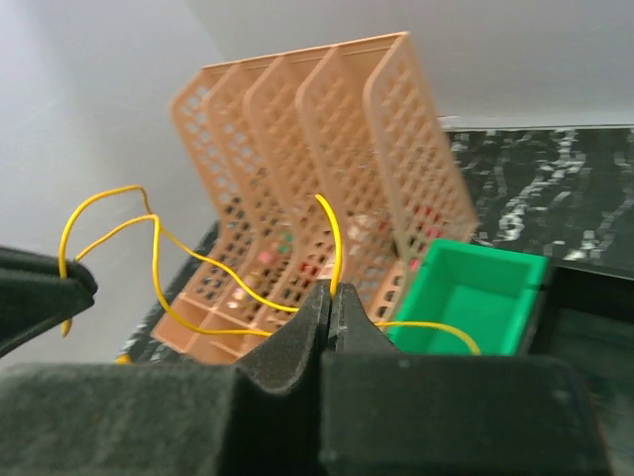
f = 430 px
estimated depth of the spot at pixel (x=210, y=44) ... 85.6 centimeters
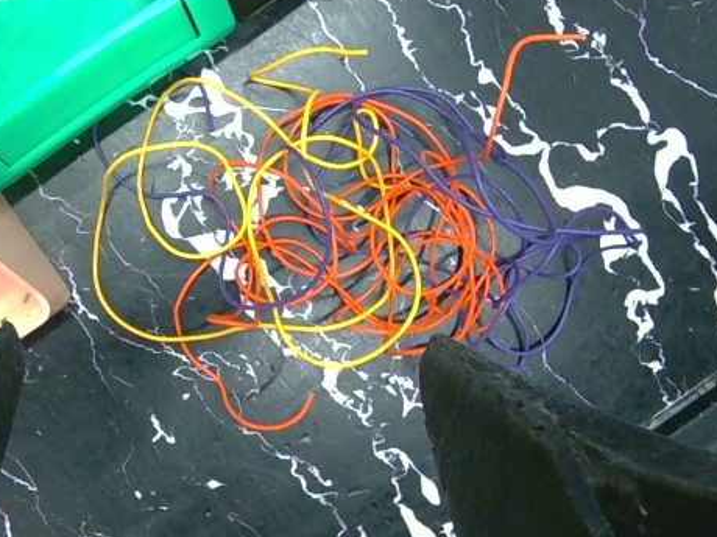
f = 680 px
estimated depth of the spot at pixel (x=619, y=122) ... 32.8 centimeters
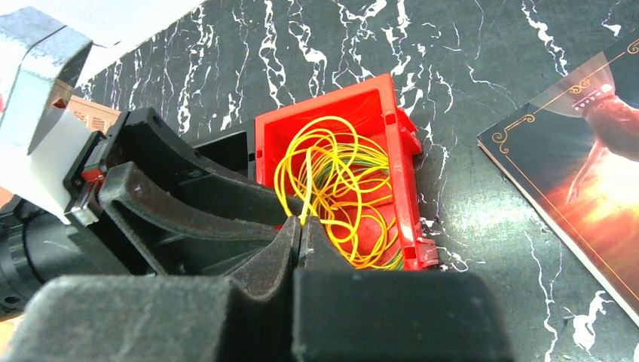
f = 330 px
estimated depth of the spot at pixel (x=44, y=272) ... 15.7 centimeters
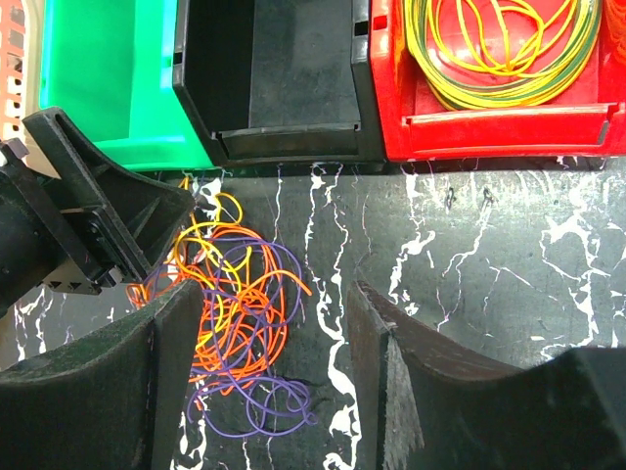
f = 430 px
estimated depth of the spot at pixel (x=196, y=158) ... 29.4 centimeters
